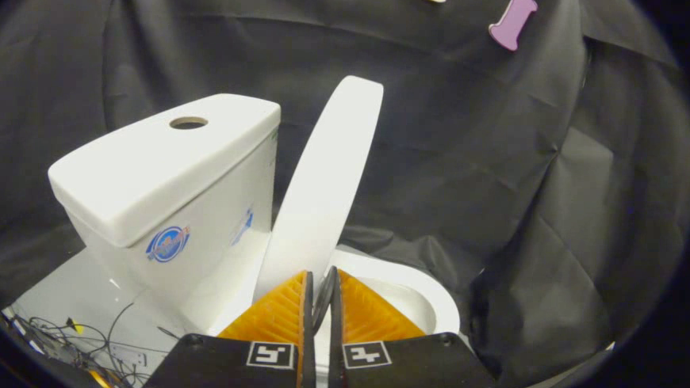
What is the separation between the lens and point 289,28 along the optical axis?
0.669 meters

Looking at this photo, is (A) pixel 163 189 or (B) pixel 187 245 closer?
(A) pixel 163 189

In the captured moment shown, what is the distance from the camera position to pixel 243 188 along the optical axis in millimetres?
351

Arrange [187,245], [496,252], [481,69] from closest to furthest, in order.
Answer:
[187,245]
[481,69]
[496,252]

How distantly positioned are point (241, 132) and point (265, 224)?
0.308 m

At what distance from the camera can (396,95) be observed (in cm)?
81.2

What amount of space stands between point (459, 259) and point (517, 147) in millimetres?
682

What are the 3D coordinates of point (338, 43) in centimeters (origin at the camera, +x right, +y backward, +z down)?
(-1.2, -70.2, -56.7)

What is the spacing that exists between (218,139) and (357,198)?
874mm

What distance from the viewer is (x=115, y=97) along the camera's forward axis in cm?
74.2

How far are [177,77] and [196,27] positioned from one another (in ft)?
0.865

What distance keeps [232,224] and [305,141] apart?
2.266 ft

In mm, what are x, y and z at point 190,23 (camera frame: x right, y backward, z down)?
(-590, -627, -754)

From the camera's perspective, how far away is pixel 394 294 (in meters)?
0.553

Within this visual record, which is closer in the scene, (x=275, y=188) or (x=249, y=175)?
(x=249, y=175)

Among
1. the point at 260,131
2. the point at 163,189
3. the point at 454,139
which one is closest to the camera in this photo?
the point at 163,189

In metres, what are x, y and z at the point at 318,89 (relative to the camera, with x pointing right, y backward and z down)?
(-0.089, -0.826, -0.419)

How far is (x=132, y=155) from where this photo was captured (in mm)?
179

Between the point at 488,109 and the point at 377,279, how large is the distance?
77.0cm

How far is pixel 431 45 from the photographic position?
66.9cm

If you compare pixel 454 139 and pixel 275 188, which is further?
pixel 275 188

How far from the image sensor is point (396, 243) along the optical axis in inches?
48.15

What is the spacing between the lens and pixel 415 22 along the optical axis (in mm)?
619
